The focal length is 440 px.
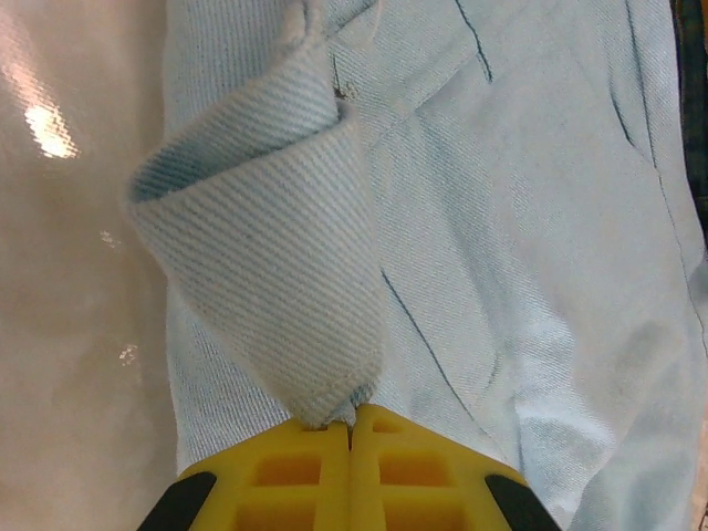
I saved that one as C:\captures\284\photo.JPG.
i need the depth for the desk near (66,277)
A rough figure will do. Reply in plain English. As far as I can tell, the desk near (66,277) is 0.12 meters from the camera.
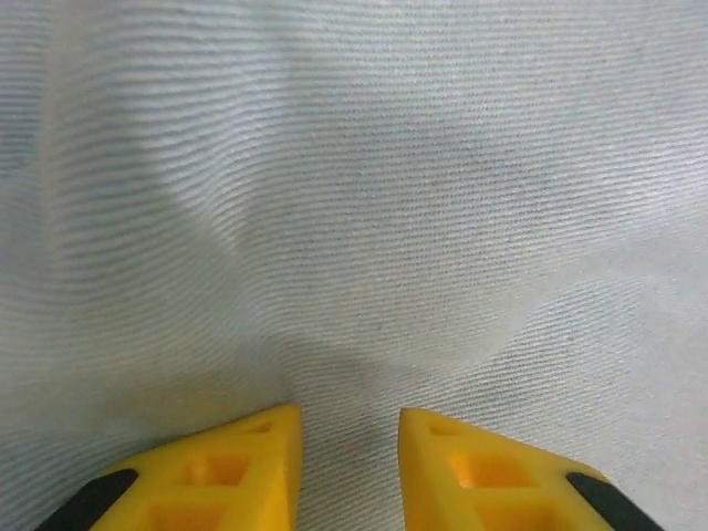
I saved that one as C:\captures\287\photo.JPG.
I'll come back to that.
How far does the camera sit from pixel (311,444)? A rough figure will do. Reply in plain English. The camera sees pixel (311,444) at a depth of 0.11 meters.
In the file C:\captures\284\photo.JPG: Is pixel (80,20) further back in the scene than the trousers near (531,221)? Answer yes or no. no
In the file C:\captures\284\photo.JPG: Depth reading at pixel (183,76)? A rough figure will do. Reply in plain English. The distance between the lens and pixel (183,76) is 0.12 meters.
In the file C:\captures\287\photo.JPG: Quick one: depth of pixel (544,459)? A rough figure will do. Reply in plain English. The distance from the camera to pixel (544,459) comes out to 0.07 meters.
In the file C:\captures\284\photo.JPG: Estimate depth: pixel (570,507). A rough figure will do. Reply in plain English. The distance between the lens and pixel (570,507) is 0.26 meters.
